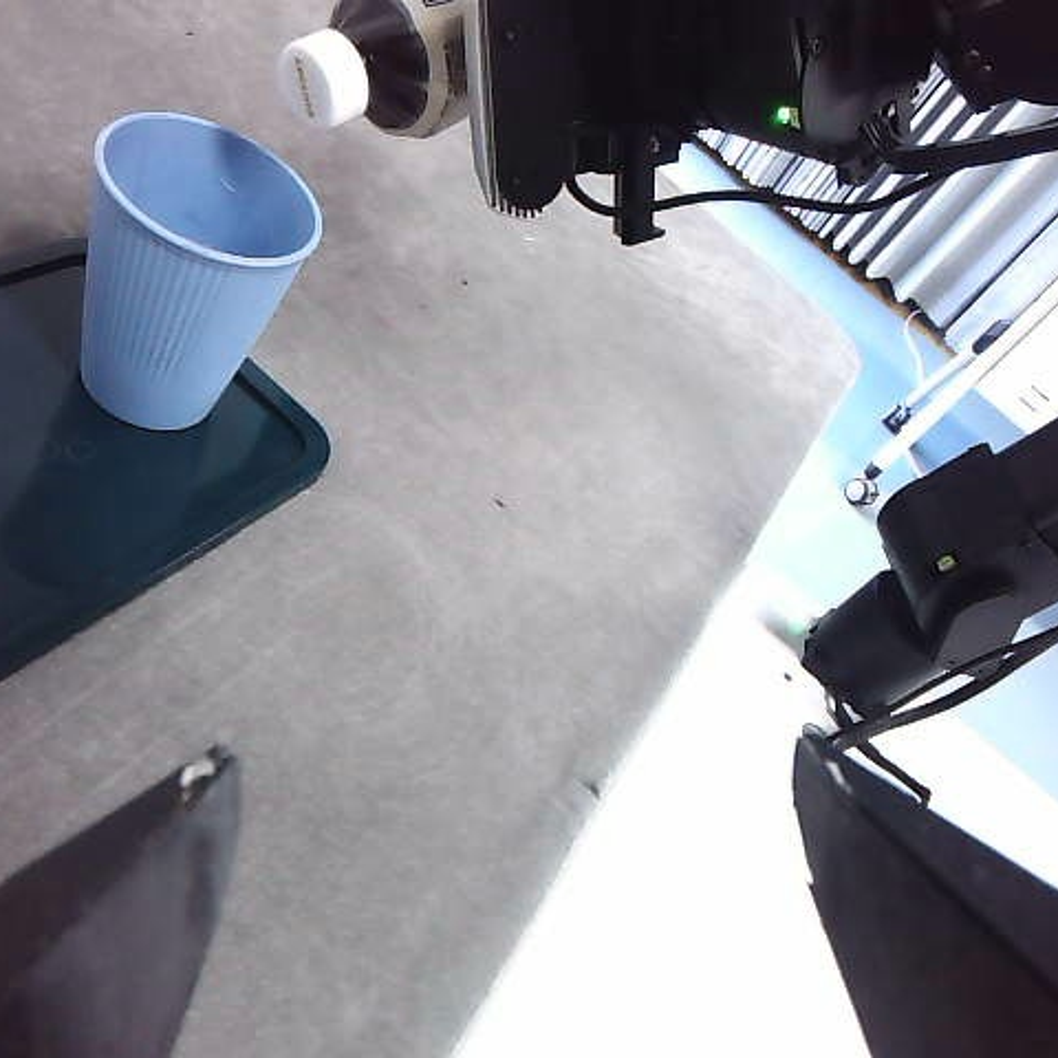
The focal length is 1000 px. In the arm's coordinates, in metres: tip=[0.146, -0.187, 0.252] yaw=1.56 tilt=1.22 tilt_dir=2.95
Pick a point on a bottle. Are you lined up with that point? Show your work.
Bottle: at (386, 65)
Where the gripper would land if lowered straight down: below the picture
Error right in the picture ≈ -0.036 m
Error up in the picture ≈ 0.265 m
Picture right, in the arm's axes = (cos(yaw), sin(yaw)) = (cos(1.56), sin(1.56)) = (0.011, 1.000)
Picture up, in the arm's axes = (-sin(yaw), cos(yaw)) = (-1.000, 0.011)
Move = error right × picture right + error up × picture up = -0.036 × (0.011, 1.000) + 0.265 × (-1.000, 0.011) = (-0.265, -0.033) m
Goal = tip + move = (0.146, -0.187) + (-0.265, -0.033) = (-0.119, -0.220) m
Length of the move = √((-0.265)² + (-0.033)²) = 0.267 m
Lined up (within 0.02 m)? 0.267 ≥ 0.02, so no
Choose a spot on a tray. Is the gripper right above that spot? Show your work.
Tray: at (45, 508)
Where the gripper would land if lowered straight down: below the picture
Error right in the picture ≈ -0.099 m
Error up in the picture ≈ 0.217 m
Picture right, in the arm's axes = (cos(yaw), sin(yaw)) = (cos(1.56), sin(1.56)) = (0.011, 1.000)
Picture up, in the arm's axes = (-sin(yaw), cos(yaw)) = (-1.000, 0.011)
Move = error right × picture right + error up × picture up = -0.099 × (0.011, 1.000) + 0.217 × (-1.000, 0.011) = (-0.218, -0.097) m
Goal = tip + move = (0.146, -0.187) + (-0.218, -0.097) = (-0.072, -0.284) m
Length of the move = √((-0.218)² + (-0.097)²) = 0.239 m
Lined up (within 0.02 m)? 0.239 ≥ 0.02, so no
